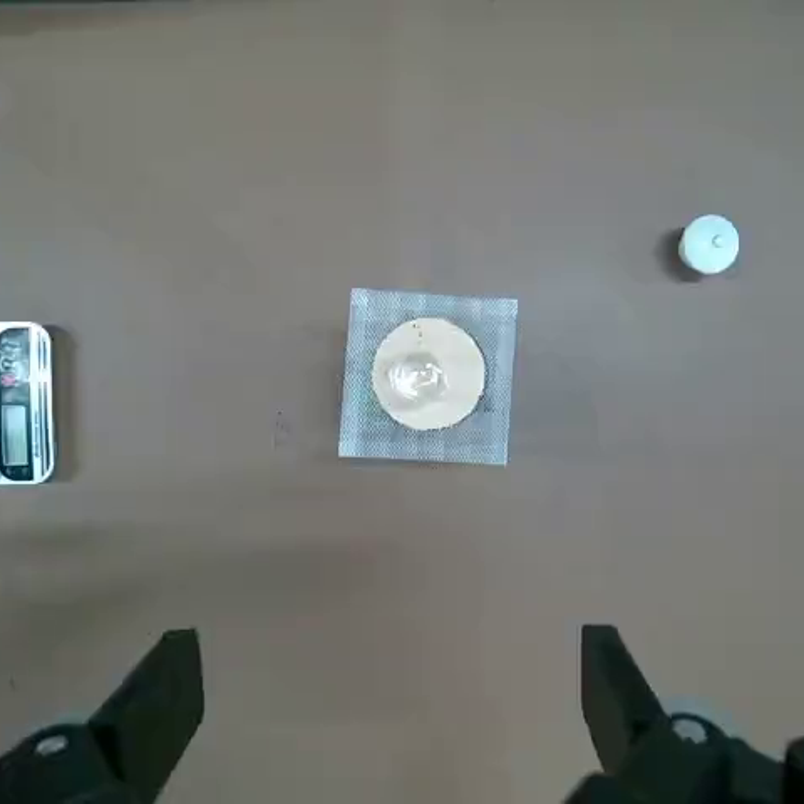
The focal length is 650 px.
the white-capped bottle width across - 5.4 centimetres.
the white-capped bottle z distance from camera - 57.2 centimetres.
